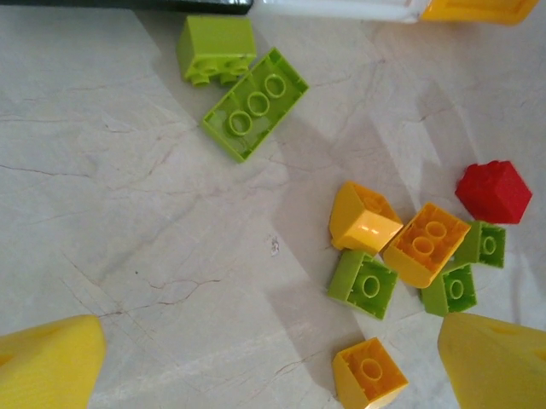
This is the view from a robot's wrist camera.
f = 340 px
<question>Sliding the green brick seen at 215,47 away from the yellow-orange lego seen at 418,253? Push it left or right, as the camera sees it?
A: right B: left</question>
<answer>B</answer>
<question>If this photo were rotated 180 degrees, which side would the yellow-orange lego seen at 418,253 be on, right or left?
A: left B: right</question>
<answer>A</answer>
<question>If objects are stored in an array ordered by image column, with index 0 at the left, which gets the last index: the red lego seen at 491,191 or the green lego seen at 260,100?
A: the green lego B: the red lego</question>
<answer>B</answer>
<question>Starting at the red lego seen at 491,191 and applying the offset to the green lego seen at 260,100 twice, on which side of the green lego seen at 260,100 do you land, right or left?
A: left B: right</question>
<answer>A</answer>
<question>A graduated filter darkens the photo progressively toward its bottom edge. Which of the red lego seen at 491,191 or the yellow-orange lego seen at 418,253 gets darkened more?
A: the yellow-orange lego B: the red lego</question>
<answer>A</answer>
